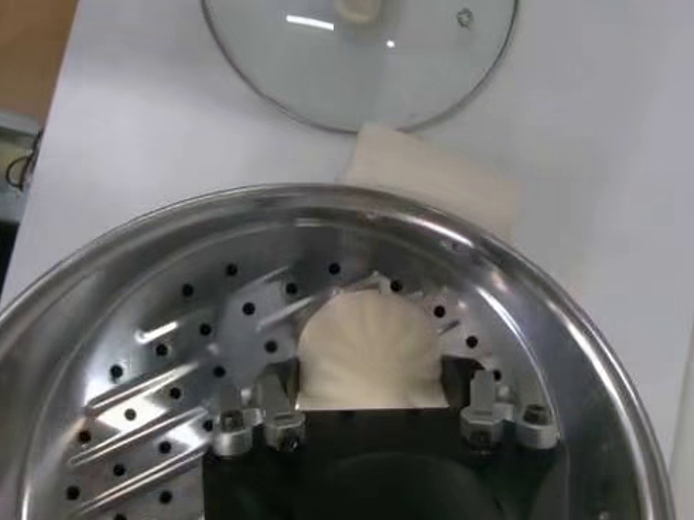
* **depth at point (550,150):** 42.7 cm
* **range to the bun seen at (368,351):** 24.0 cm
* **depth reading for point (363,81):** 41.5 cm
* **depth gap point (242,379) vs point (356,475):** 11.2 cm
